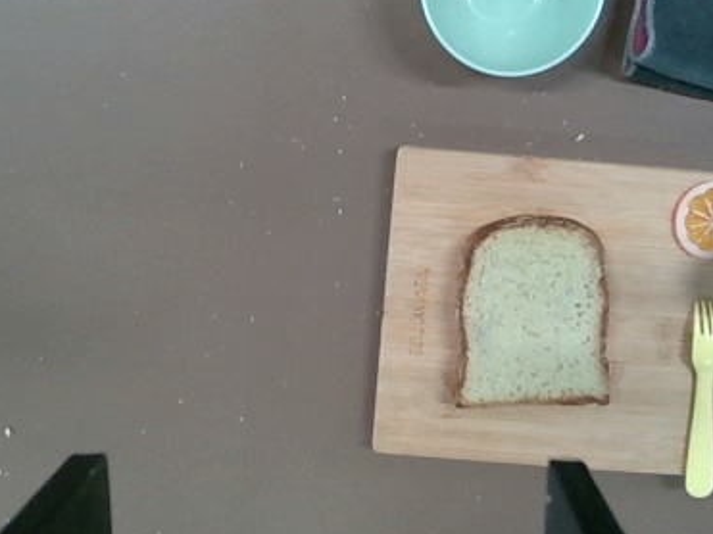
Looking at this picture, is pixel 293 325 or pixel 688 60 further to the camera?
pixel 293 325

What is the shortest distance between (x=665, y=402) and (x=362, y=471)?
0.797 feet

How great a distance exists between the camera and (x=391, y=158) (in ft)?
1.791

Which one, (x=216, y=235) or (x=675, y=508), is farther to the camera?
(x=675, y=508)

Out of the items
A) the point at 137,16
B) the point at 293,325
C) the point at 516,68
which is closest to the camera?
the point at 516,68

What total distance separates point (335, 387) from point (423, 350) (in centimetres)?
7.8

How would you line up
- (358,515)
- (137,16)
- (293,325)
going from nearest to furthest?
(137,16) < (293,325) < (358,515)

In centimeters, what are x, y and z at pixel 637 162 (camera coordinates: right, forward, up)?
(20.8, 53.9, 7.7)

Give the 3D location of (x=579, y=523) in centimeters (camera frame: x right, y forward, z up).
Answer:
(3.7, 12.5, -4.2)

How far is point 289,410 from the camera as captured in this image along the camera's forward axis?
599mm

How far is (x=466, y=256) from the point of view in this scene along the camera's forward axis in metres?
0.545

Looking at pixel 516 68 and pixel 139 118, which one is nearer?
pixel 516 68

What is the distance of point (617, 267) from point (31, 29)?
0.463 m

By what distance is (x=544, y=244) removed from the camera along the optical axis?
52.7 centimetres

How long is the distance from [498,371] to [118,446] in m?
0.309

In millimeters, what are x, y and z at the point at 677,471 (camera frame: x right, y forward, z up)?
(251, 584, -160)

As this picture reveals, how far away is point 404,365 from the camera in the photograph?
1.881ft

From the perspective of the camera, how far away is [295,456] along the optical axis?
1.997 ft

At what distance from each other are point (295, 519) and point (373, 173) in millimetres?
290

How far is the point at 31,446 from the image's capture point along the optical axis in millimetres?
618

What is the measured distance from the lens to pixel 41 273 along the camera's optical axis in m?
0.580

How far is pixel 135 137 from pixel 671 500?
0.508 meters

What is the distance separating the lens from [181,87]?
0.539 meters
